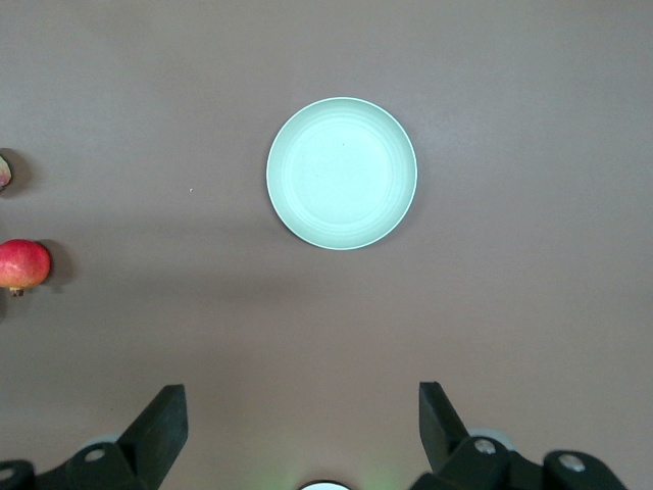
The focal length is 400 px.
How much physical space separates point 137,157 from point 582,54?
2.236 ft

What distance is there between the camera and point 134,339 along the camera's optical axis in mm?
667

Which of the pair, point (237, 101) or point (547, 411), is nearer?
point (237, 101)

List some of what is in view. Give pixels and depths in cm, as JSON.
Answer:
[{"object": "pomegranate", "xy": [23, 265], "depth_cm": 58.8}, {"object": "green plate", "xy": [342, 173], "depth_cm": 60.5}]

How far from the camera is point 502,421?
0.672 meters

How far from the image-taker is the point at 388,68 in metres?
0.578

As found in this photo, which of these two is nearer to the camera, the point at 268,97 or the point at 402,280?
the point at 268,97

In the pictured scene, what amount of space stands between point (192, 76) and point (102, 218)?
10.60 inches

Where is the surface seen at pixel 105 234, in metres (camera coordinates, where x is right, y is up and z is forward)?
(-0.363, 0.020, 0.638)

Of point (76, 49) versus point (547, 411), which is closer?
point (76, 49)

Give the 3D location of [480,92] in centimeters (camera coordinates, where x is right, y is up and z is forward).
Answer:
(22.3, 22.8, 58.0)

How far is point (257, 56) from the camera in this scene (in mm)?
581

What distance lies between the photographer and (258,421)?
0.682 metres

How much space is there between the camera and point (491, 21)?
0.561 meters

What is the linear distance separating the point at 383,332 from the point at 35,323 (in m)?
0.591

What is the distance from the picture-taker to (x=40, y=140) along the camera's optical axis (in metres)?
0.614

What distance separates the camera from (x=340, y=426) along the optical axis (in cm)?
67.9

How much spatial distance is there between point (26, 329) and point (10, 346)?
0.044 m
